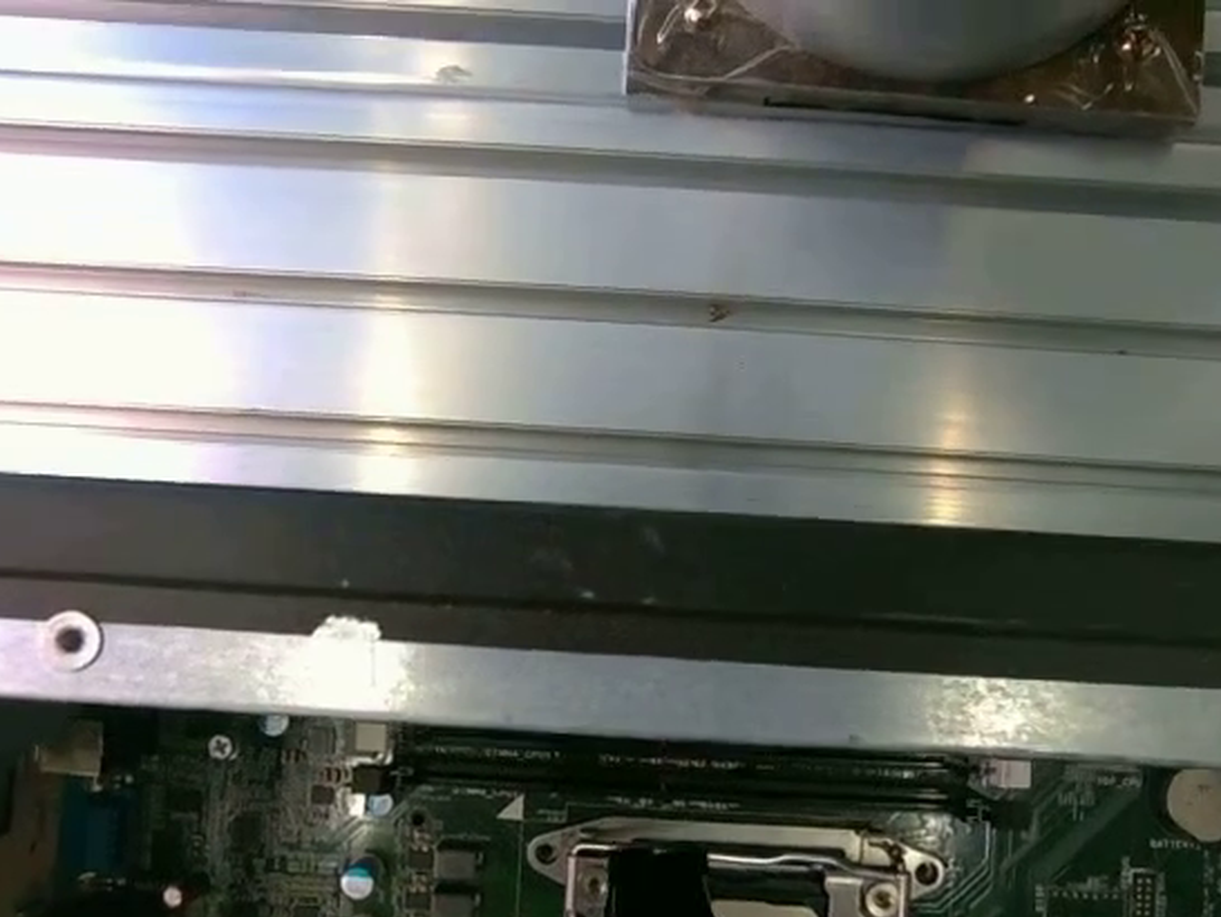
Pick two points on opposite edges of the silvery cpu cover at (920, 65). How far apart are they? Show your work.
Physical size ≈ 15.9 cm
Edges: (629, 65), (1201, 65)
Size in the image = 1201 − 629 = 572 px
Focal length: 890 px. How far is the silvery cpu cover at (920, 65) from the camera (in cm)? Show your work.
Distance = focal length × physical size / size in the image = 890 × 15.9 / 572 = 24.7 cm
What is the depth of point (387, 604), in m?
0.07
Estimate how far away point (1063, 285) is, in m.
0.25
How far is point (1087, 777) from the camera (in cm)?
22.0
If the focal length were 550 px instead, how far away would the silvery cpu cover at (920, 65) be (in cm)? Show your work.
Distance = focal length × physical size / size in the image = 550 × 15.9 / 572 = 15.3 cm
